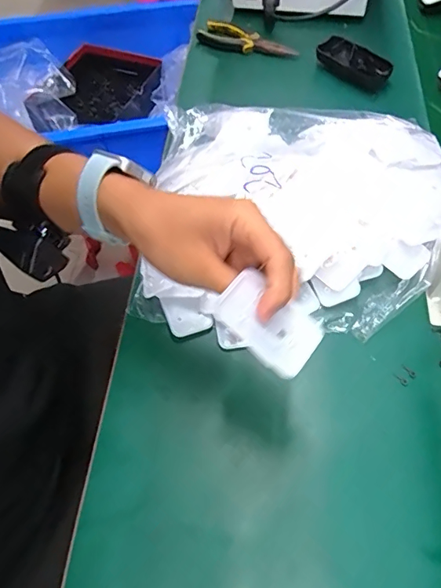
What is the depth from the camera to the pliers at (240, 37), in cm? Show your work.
Opposite edges: (196, 32), (298, 52)
Real span across the line of sight ≈ 15.8 cm
Span in the image = √((298 - 196)² + (52 - 32)²) = 104 px
Focal length ≈ 450 px
Depth = focal length · real span / span in the image = 450 · 15.8 / 104 = 68.4 cm
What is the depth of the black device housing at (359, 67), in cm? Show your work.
Opposite edges: (317, 46), (388, 80)
Real span across the line of sight ≈ 11.4 cm
Span in the image = √((388 - 317)² + (80 - 46)²) = 79 px
Depth = focal length · real span / span in the image = 450 · 11.4 / 79 = 64.9 cm
